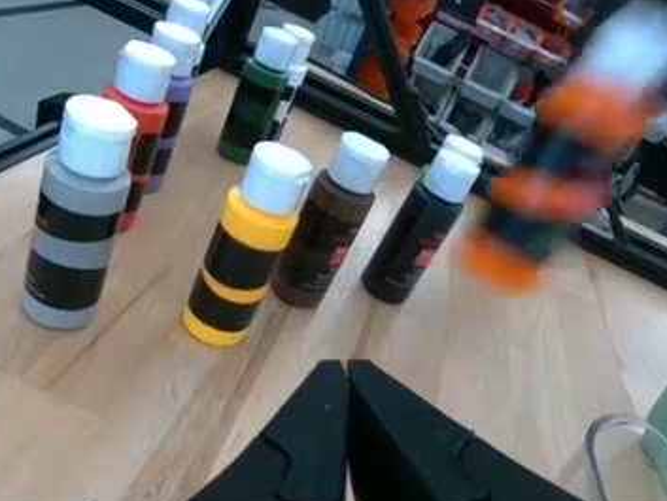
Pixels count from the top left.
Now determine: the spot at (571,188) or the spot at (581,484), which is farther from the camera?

the spot at (581,484)

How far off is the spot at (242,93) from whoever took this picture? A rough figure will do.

about 452 millimeters

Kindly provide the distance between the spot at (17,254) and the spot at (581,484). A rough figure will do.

about 312 millimeters

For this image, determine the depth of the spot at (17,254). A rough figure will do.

about 287 millimeters

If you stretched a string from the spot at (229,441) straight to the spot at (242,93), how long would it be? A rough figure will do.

about 280 millimeters

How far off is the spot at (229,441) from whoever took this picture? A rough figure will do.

about 252 millimeters

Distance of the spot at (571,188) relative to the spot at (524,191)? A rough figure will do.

about 15 millimeters

